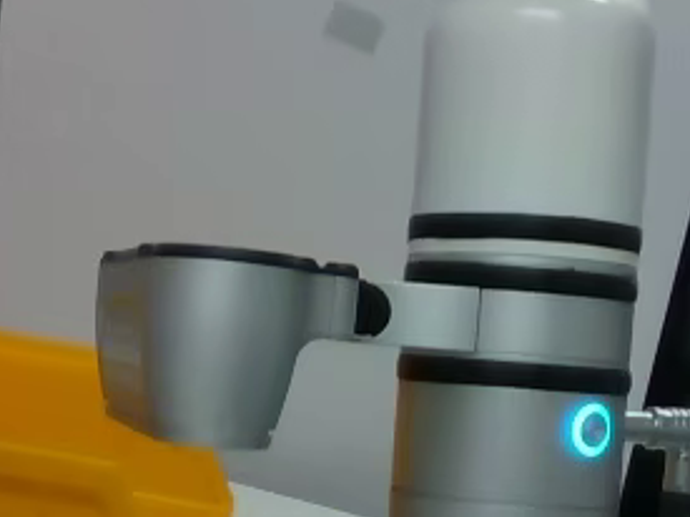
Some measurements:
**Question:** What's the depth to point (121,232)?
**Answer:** approx. 877mm

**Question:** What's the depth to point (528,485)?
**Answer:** approx. 379mm

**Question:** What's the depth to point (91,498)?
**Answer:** approx. 524mm

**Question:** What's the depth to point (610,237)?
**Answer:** approx. 389mm

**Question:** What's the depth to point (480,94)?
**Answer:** approx. 392mm

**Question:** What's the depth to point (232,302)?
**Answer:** approx. 351mm

